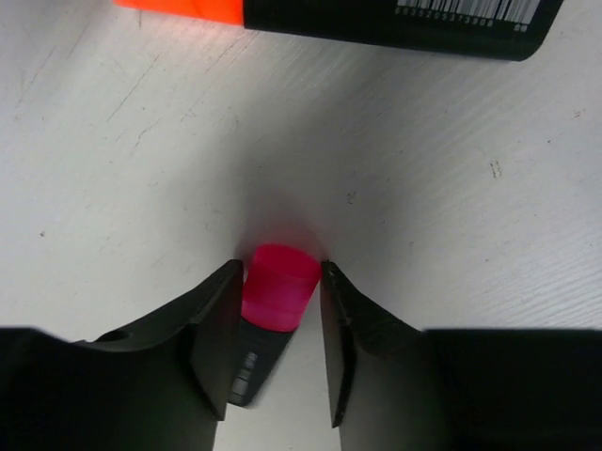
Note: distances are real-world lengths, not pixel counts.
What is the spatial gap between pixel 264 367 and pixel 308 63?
0.116 m

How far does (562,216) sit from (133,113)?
0.149 m

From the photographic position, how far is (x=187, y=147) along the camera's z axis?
12.4cm

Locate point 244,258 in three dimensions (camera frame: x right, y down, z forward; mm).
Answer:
(-20, 12, 150)

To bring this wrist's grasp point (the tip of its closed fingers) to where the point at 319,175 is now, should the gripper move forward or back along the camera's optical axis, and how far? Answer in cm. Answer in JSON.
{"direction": "back", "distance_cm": 2.4}

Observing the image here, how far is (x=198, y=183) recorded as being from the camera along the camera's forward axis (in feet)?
0.432

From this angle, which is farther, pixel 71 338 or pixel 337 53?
pixel 71 338

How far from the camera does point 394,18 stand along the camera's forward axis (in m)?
0.086

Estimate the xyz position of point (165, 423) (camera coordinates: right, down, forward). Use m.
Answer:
(-0.024, 0.036, 0.069)

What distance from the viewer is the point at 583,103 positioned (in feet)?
0.346

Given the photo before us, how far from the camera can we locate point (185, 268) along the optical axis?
15.6cm

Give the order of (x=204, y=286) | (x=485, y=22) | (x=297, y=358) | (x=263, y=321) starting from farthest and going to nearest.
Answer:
(x=297, y=358)
(x=263, y=321)
(x=204, y=286)
(x=485, y=22)

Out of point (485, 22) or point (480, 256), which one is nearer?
point (485, 22)

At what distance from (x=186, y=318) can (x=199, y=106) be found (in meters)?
0.066

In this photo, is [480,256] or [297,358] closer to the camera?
[480,256]

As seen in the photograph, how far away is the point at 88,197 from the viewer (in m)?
0.139

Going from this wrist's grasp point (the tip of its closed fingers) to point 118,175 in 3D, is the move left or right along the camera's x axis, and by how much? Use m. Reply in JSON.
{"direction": "left", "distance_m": 0.058}

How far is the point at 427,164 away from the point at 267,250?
0.212ft

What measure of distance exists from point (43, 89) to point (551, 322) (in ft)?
0.700

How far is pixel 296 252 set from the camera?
5.68 inches

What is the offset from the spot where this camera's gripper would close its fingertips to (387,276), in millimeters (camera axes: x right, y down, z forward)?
(43, 3, 0)

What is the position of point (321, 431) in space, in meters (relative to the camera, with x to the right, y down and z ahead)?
(0.017, 0.126, 0.228)

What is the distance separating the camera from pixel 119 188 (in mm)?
135

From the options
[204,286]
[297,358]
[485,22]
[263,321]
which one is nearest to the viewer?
[485,22]

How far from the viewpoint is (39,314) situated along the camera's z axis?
18.3 cm

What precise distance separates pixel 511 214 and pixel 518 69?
0.162 feet

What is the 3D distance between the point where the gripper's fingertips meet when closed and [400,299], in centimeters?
5.3
